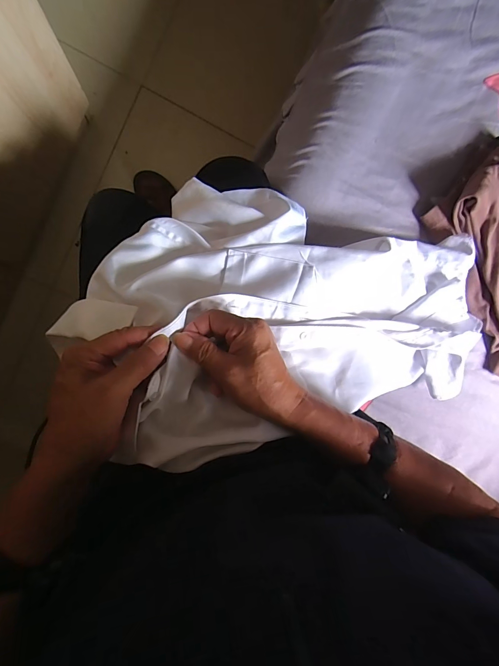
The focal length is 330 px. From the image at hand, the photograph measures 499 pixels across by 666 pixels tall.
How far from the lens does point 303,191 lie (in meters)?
0.501

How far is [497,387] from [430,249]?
273 millimetres

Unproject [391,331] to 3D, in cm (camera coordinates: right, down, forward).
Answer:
(20.0, -0.2, 46.2)

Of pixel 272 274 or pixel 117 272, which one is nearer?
pixel 117 272

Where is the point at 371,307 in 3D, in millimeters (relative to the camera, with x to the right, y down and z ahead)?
(177, -36, 477)

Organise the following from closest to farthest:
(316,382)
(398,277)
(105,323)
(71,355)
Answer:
(71,355) → (105,323) → (316,382) → (398,277)

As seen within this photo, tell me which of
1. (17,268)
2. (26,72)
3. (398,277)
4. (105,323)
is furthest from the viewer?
(17,268)

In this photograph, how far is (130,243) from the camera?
37.8 cm

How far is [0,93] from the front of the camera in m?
0.543

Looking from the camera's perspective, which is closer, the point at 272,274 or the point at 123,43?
the point at 272,274

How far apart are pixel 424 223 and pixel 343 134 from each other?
188mm

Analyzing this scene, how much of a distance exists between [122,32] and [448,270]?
110.3cm

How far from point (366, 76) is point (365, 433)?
0.524 metres

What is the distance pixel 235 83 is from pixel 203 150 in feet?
0.662

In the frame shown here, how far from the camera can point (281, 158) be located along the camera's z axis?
1.722 feet

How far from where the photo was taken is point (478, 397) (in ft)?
1.854

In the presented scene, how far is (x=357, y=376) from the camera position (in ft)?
1.349

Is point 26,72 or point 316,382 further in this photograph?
point 26,72

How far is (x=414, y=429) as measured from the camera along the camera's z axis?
1.801 feet

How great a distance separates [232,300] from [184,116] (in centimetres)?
83.4

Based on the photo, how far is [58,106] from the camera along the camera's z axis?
27.16 inches

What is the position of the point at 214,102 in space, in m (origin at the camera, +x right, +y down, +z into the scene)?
(-0.099, -0.655, 0.933)

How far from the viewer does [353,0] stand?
522mm
